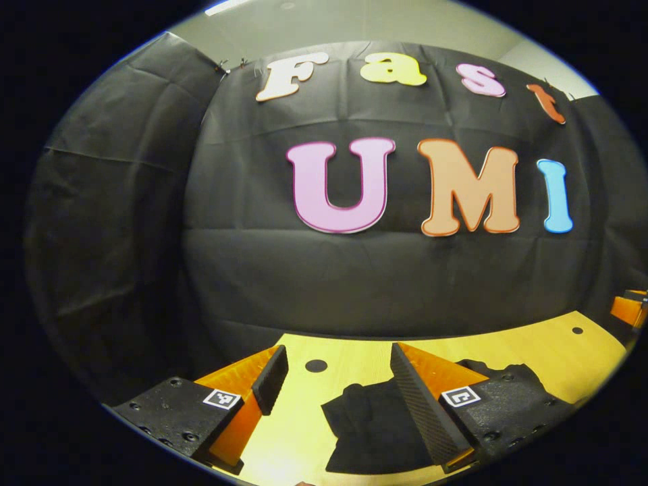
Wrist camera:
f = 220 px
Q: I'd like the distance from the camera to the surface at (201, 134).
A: 69.3 cm
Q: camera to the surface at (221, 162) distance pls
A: 66.8 cm
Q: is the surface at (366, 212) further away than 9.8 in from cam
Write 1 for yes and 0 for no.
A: 1
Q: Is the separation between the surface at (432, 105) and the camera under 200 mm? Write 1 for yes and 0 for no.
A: 0
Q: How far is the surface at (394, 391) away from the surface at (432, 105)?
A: 84.4 cm
